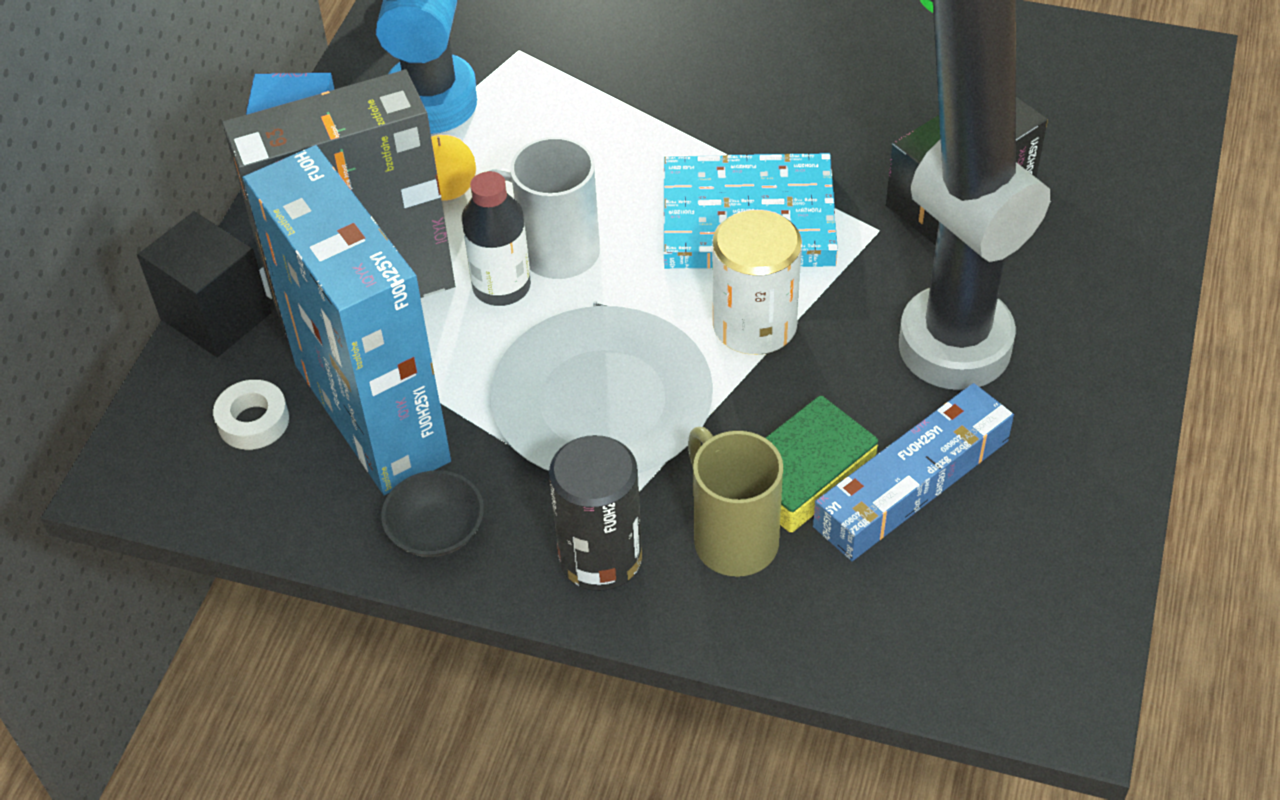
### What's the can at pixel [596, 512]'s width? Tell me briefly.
Just about 6 centimetres.

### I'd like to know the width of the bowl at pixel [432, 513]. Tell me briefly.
About 8 centimetres, judging by the image.

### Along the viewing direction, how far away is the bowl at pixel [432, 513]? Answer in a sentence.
It's roughly 146 centimetres from the lens.

